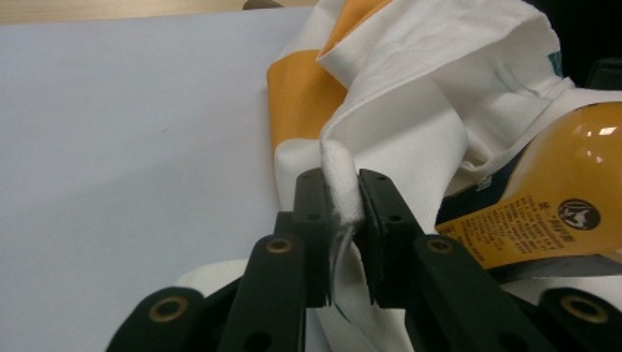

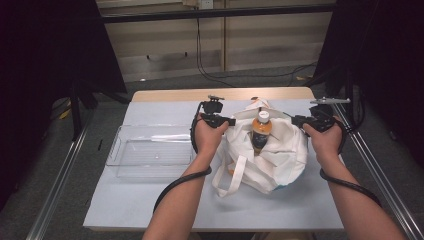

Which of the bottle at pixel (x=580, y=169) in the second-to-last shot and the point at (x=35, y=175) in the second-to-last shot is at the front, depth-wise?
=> bottle at pixel (x=580, y=169) in the second-to-last shot
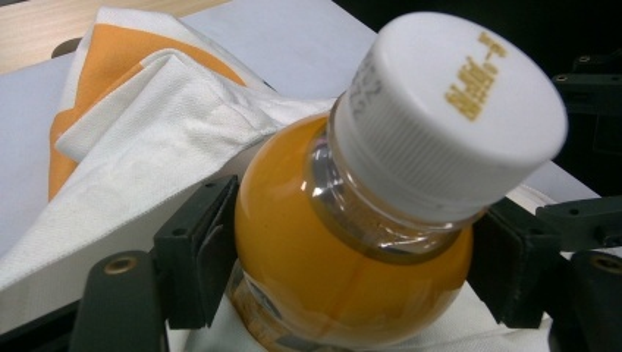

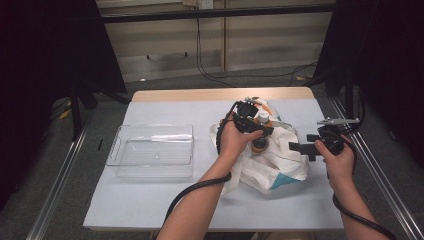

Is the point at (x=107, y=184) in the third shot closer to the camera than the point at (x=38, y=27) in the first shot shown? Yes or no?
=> yes
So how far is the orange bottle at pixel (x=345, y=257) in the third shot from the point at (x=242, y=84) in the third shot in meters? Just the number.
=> 0.156
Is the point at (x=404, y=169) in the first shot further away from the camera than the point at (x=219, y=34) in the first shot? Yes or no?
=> no
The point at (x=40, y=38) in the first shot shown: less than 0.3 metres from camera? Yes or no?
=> yes
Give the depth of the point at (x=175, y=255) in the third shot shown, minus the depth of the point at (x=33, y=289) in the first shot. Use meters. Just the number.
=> -0.070
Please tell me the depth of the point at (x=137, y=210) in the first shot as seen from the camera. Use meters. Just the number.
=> 0.164
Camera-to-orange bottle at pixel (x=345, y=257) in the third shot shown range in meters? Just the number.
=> 0.052
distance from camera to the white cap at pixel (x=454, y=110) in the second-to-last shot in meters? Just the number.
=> 0.037
